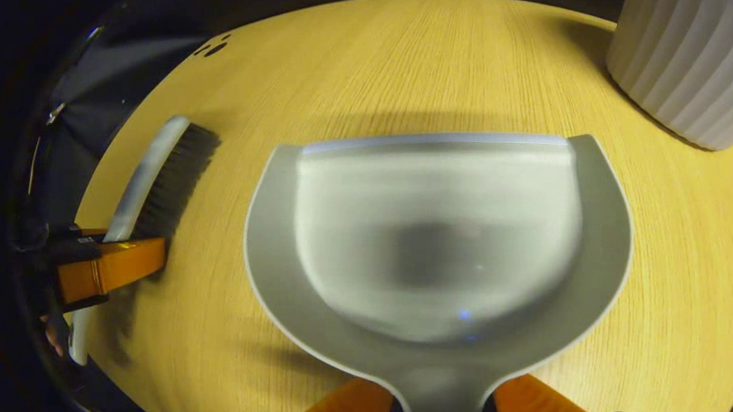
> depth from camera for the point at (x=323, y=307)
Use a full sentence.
The point at (x=323, y=307) lies at roughly 5.6 inches from the camera.
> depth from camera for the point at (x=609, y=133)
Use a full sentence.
The point at (x=609, y=133) lies at roughly 6.5 inches from the camera.
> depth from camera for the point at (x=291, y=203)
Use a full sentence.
The point at (x=291, y=203) lies at roughly 6.9 inches from the camera.
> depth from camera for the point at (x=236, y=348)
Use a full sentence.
The point at (x=236, y=348) lies at roughly 6.5 inches from the camera.
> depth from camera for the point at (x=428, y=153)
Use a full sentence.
The point at (x=428, y=153) lies at roughly 6.5 inches from the camera.
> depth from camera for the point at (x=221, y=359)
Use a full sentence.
The point at (x=221, y=359) lies at roughly 6.5 inches from the camera.
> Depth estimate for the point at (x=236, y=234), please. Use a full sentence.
Relative to the camera, the point at (x=236, y=234) sits at a depth of 8.1 inches.
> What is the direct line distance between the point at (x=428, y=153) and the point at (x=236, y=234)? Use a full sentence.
The real-world distance between the point at (x=428, y=153) and the point at (x=236, y=234) is approximately 6.0 inches.
